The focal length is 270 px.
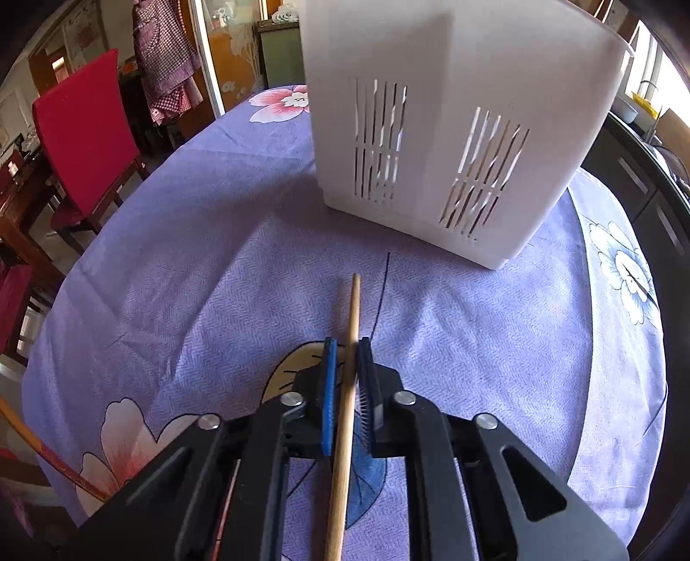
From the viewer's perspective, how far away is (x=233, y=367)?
0.125 m

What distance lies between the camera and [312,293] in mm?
146

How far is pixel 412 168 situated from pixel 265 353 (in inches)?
4.71

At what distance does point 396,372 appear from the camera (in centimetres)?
9.5

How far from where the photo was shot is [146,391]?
114 millimetres

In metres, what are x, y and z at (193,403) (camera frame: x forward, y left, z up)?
(0.114, 0.078, -0.062)

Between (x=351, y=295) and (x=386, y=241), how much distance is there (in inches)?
1.83

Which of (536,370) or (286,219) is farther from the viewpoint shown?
(286,219)

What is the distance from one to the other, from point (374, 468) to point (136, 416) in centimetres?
13.6

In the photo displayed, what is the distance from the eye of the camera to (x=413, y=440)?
0.060m

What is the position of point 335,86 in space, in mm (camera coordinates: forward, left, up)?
(99, 3, 92)

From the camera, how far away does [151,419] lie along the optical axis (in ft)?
0.350

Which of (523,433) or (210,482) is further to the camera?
(523,433)

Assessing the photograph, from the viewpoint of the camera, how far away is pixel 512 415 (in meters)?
0.107

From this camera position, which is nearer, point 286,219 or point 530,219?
point 530,219

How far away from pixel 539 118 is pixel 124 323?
9.95 inches

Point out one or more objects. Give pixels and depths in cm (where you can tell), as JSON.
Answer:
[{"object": "white utensil holder", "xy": [453, 129], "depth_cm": 9.1}, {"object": "pale chopstick", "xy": [345, 414]}, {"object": "worktop", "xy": [194, 281], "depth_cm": 15.1}]

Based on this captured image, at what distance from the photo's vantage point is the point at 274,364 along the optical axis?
0.414 ft
